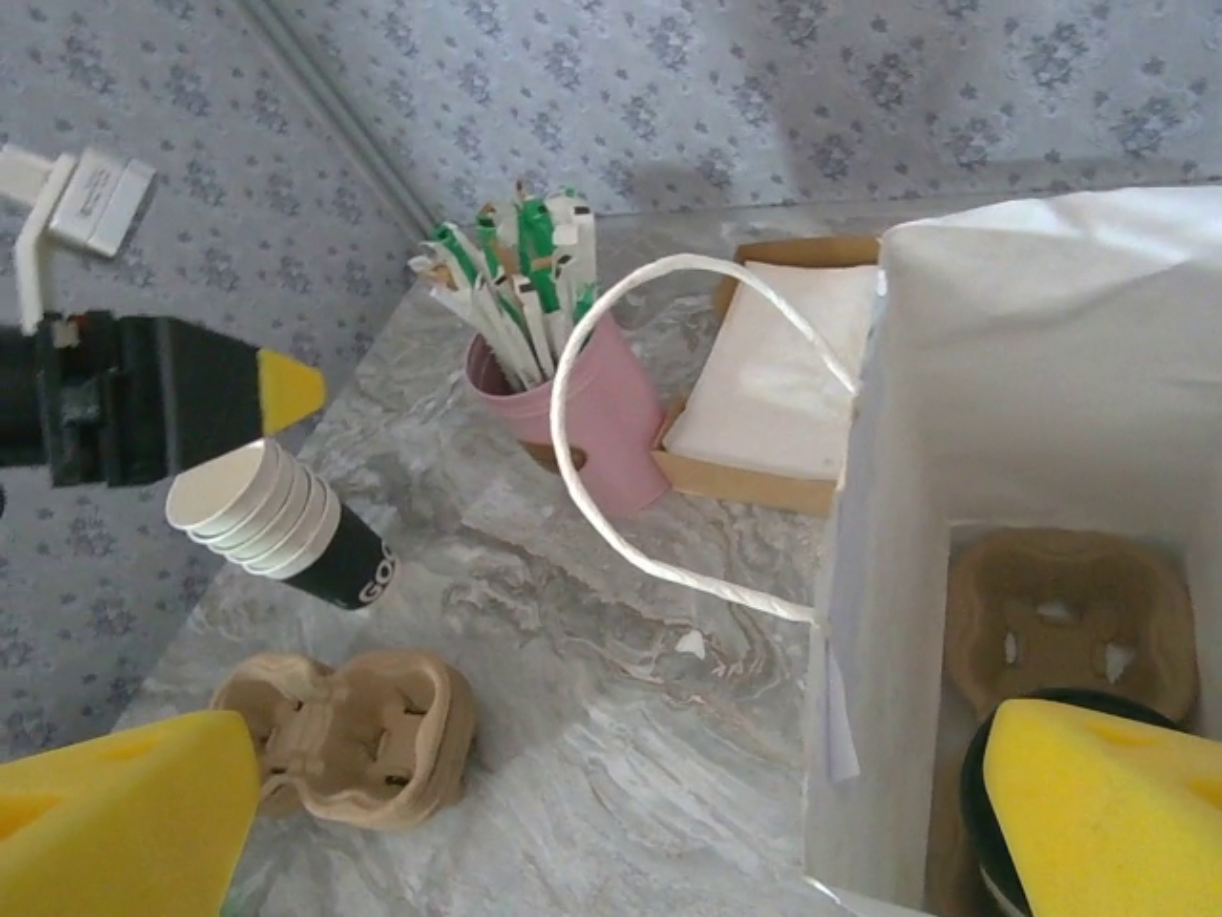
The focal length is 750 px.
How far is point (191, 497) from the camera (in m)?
0.527
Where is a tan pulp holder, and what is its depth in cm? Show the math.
Location: (363, 744)
Endpoints: (342, 667), (342, 820)
Size in the image = 820 - 667 = 153 px
True size ≈ 9.9 cm
Distance from the camera = focal length · true size / size in the image = 750 · 9.9 / 153 = 48.5 cm
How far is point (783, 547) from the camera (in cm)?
51.0
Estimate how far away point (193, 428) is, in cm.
27.8
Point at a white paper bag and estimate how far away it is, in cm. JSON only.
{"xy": [1041, 383], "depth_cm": 30.2}
